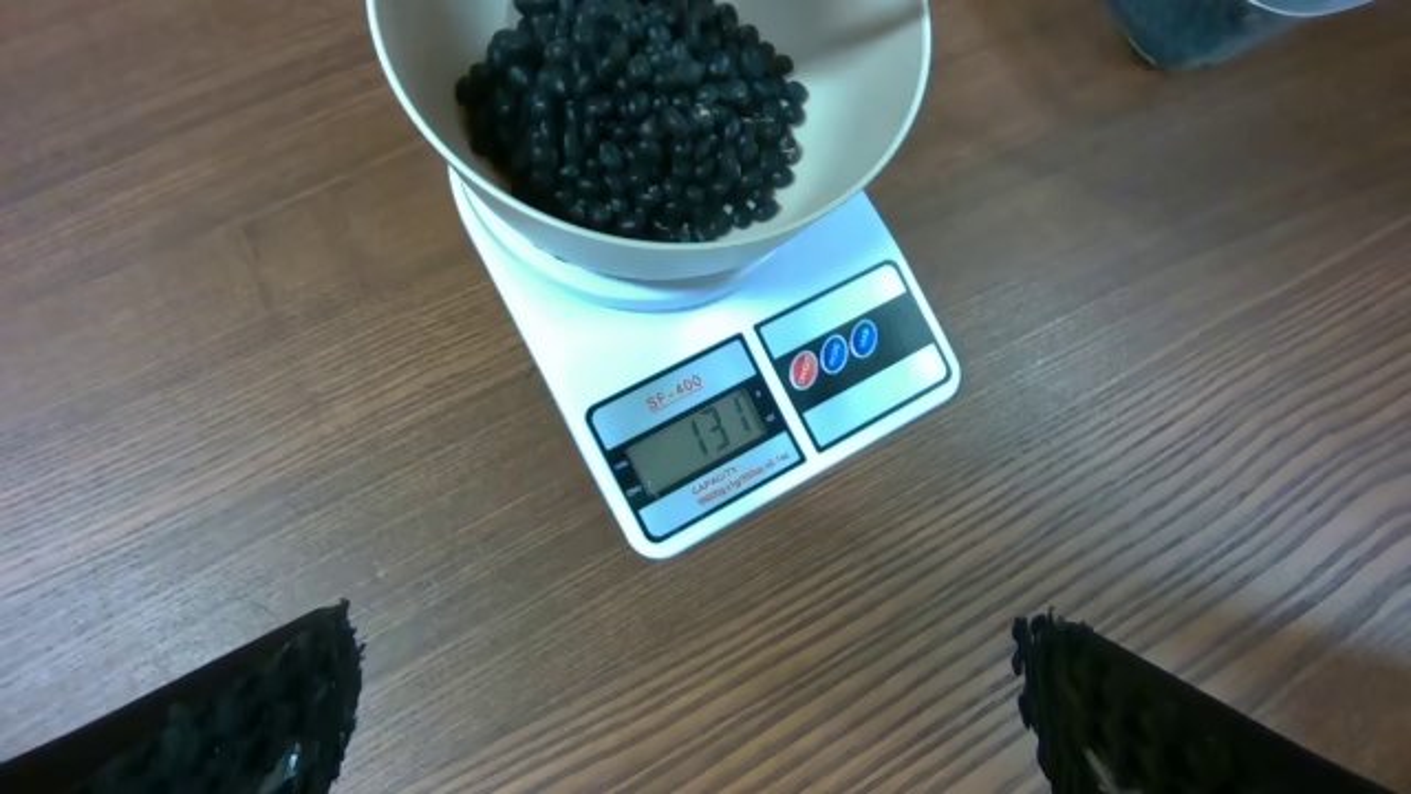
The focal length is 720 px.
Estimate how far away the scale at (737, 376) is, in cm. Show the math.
Actual size ≈ 15.0 cm
Edges: (544, 374), (870, 203)
Size in pixels = sqrt((870 - 544)^2 + (374 - 203)^2) = 368 px
Distance from the camera = focal length * actual size / size in pixels = 720 * 15.0 / 368 = 29.3 cm
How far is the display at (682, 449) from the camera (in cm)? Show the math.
Actual size ≈ 5.0 cm
Edges: (639, 473), (755, 409)
Size in pixels = sqrt((755 - 639)^2 + (473 - 409)^2) = 132 px
Distance from the camera = focal length * actual size / size in pixels = 720 * 5.0 / 132 = 27.3 cm
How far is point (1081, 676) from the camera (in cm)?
8.7
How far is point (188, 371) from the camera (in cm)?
26.5
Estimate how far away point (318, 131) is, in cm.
29.4
